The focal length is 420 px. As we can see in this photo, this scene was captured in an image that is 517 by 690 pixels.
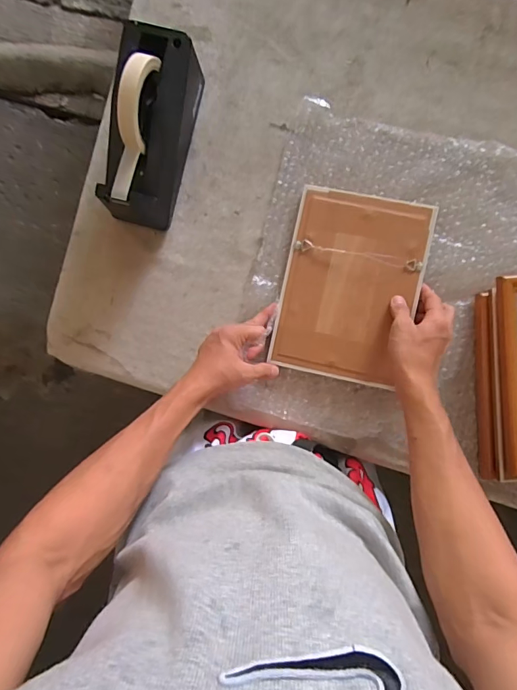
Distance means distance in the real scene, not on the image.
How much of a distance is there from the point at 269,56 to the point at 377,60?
0.14 metres

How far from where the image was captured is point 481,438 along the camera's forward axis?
21.07 inches

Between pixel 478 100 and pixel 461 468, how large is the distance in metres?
0.44

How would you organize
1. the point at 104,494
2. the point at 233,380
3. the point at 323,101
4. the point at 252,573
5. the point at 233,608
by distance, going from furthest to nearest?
the point at 323,101 → the point at 233,380 → the point at 104,494 → the point at 252,573 → the point at 233,608

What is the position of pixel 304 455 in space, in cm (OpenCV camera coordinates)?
(5.1, 12.3, 47.4)

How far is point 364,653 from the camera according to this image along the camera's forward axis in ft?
0.63

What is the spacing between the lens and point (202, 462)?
45.8 centimetres

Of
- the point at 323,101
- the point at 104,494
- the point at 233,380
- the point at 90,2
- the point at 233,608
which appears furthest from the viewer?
the point at 90,2

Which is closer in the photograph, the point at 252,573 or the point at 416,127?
the point at 252,573

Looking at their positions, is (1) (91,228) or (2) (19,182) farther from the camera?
(2) (19,182)

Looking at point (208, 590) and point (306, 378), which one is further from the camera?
point (306, 378)

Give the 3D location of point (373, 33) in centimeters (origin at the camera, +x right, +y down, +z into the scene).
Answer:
(14.4, -39.0, 53.1)

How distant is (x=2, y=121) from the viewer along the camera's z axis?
1.35 metres

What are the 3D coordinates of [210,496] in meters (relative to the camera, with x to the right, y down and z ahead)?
(-0.042, 0.134, 0.376)

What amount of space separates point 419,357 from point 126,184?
1.229 ft

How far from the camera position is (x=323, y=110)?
1.772 feet

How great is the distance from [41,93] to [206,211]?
1.15 metres

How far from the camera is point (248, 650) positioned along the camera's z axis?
0.625 feet

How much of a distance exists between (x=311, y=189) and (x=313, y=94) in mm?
124

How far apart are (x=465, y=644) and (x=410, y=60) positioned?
2.022ft

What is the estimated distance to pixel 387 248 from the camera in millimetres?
526

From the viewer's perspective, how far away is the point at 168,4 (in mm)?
554

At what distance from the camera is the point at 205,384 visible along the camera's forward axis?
1.550 feet
